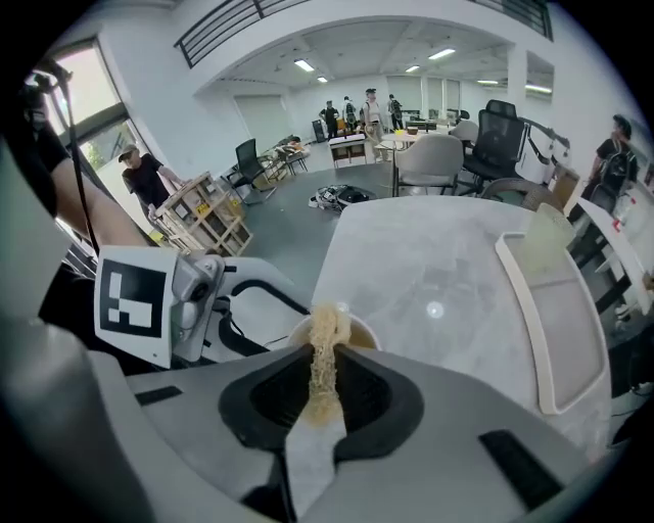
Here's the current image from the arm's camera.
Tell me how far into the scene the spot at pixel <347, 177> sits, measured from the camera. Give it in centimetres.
210.9 centimetres.

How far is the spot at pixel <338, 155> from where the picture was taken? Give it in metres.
2.287 metres.

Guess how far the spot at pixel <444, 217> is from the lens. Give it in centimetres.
28.9 centimetres.

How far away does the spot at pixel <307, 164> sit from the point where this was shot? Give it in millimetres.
3054 millimetres.

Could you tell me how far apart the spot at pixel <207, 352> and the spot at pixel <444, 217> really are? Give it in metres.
0.458 metres.

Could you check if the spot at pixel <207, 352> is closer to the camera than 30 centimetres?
Yes.

